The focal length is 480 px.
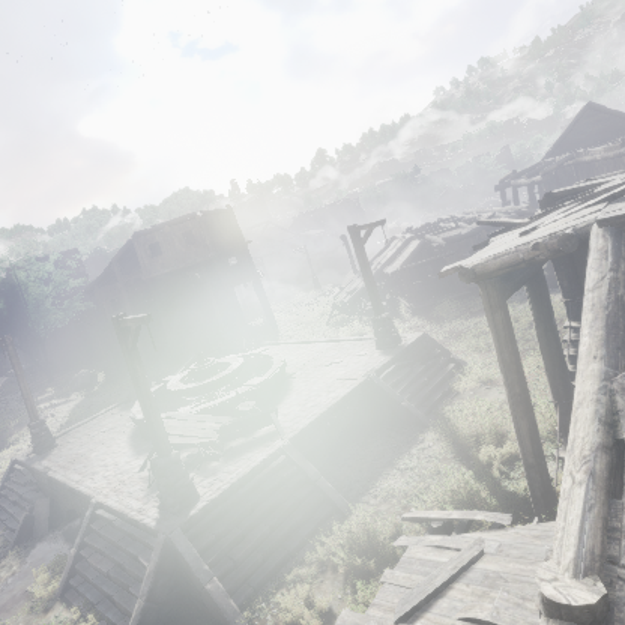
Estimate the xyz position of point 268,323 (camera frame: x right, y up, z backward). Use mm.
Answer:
(-3637, -742, -37417)

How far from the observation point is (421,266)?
31.2m

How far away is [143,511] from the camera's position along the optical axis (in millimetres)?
11864

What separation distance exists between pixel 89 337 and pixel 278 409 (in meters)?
33.1

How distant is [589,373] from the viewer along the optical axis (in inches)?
260

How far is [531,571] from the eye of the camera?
7496 mm

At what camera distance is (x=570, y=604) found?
16.4ft

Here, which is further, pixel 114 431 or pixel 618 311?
pixel 114 431

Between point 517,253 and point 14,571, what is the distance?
1577cm

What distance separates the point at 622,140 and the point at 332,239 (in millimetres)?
49670

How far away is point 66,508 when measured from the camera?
50.3ft

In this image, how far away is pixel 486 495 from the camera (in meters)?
12.1

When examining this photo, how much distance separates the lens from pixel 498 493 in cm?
1185

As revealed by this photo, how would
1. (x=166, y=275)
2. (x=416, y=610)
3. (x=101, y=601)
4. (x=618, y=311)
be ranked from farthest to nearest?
1. (x=166, y=275)
2. (x=101, y=601)
3. (x=416, y=610)
4. (x=618, y=311)

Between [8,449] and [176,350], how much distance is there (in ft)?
39.2

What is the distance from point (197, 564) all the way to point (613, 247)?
9.62 meters

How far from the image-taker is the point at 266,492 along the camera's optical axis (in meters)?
12.3

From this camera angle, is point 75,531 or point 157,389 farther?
point 157,389

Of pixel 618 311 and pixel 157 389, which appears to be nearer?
pixel 618 311

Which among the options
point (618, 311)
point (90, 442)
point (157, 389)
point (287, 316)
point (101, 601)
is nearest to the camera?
point (618, 311)

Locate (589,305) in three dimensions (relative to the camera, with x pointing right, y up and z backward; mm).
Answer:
(3748, 155, -7284)

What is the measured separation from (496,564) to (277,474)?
6.17 m

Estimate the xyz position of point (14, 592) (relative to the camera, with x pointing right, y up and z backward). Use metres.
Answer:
(-8.08, -7.48, -12.96)
